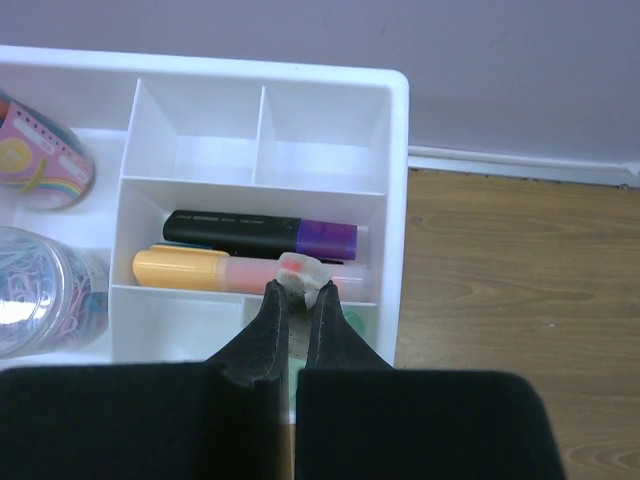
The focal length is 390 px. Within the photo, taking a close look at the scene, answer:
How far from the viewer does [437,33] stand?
30.4 cm

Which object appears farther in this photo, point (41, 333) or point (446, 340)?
point (446, 340)

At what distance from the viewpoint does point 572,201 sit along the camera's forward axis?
0.45 meters

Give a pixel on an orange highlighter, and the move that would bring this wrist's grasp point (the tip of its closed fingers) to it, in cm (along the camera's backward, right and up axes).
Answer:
[180, 268], offset (-3.8, -6.2, 0.7)

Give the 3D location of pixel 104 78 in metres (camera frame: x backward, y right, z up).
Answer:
(-0.196, -0.110, 0.082)

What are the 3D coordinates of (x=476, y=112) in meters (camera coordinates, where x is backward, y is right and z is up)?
(-0.400, 0.158, 0.133)

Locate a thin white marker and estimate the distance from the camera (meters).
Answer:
(303, 268), 0.144 meters

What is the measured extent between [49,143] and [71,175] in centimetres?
2.3

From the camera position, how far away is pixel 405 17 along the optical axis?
11.49 inches

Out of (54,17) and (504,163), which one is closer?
(54,17)

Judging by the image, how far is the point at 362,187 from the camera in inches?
9.33

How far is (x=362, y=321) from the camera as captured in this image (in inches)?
7.51

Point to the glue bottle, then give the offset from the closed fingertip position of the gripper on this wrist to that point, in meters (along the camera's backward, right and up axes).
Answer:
(40, 165), offset (-0.046, -0.136, 0.058)

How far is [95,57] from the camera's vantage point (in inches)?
7.45

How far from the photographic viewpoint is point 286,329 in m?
0.10

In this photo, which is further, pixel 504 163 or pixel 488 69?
pixel 504 163

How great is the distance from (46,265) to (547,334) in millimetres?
450

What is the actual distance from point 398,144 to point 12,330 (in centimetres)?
19.0

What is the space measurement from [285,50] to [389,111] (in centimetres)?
19.6

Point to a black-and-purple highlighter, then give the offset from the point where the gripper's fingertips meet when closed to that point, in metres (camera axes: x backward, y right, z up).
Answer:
(250, 231), offset (-0.060, -0.032, 0.025)

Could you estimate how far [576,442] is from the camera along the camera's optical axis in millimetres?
395
